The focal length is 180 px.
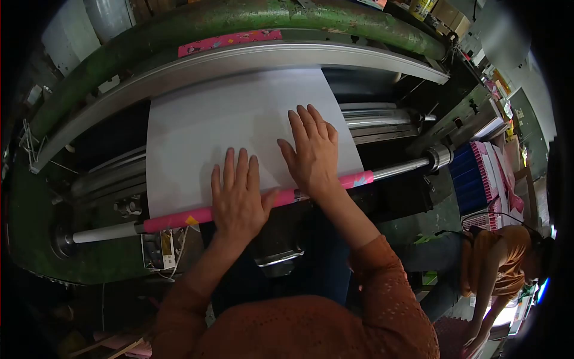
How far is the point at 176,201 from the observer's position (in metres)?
0.31

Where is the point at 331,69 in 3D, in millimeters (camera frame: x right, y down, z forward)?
(163, -366, 496)

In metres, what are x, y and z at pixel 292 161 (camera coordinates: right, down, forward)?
(0.018, -0.033, 0.288)

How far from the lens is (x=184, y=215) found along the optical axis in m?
0.30

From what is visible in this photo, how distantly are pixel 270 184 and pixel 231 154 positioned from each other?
93 mm

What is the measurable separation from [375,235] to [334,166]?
0.15m

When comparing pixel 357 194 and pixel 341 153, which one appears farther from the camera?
pixel 357 194

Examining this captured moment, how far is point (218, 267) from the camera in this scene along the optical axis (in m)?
0.28

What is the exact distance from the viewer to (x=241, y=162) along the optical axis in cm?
29.8

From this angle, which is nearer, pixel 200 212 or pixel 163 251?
pixel 200 212

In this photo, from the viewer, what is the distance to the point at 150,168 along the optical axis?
32.0 centimetres

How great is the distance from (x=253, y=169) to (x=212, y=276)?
8.00 inches

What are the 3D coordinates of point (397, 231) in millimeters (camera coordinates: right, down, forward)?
(902, 375, 1178)

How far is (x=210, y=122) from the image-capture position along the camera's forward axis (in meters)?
0.35

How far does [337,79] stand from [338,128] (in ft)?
0.79

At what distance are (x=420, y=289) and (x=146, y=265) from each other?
1581 mm

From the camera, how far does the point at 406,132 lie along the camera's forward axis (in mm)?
434

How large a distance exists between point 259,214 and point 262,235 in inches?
25.38

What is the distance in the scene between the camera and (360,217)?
0.945ft

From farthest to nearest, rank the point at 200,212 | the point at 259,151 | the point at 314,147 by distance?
1. the point at 259,151
2. the point at 200,212
3. the point at 314,147

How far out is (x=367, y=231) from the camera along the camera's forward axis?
28.3 centimetres

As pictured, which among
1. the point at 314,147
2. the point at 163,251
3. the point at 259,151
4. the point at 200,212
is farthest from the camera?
the point at 163,251

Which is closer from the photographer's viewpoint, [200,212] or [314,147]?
[314,147]
